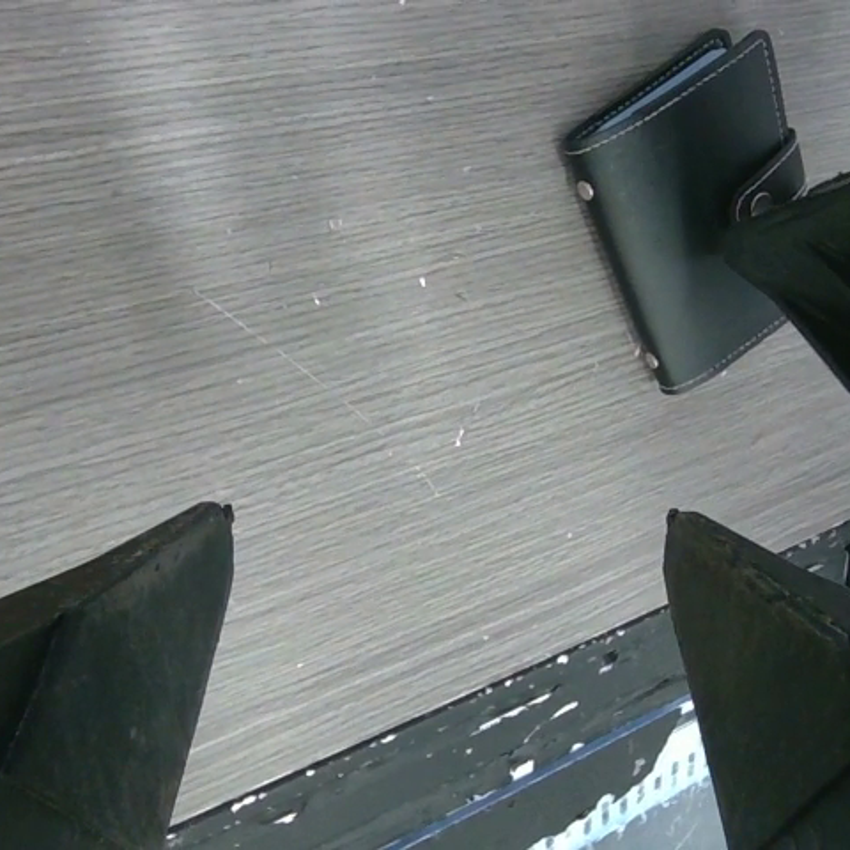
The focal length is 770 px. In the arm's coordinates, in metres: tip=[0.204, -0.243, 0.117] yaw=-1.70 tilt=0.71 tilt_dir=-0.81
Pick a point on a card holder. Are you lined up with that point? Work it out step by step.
Card holder: at (686, 158)
Going straight down, the gripper lands at: (291, 388)
Gap right in the image ≈ 0.130 m
Gap up in the image ≈ 0.066 m
Image right, in the arm's axes = (cos(yaw), sin(yaw)) = (cos(-1.70), sin(-1.70)) = (-0.129, -0.992)
Image up, in the arm's axes = (-sin(yaw), cos(yaw)) = (0.992, -0.129)
Move = gap right · image right + gap up · image up = 0.130 · (-0.129, -0.992) + 0.066 · (0.992, -0.129) = (0.049, -0.137) m
Goal = tip + move = (0.204, -0.243) + (0.049, -0.137) = (0.253, -0.380) m
Length of the move = √(0.049² + (-0.137)²) = 0.145 m
Lined up (within 0.02 m)? 0.145 ≥ 0.02, so no
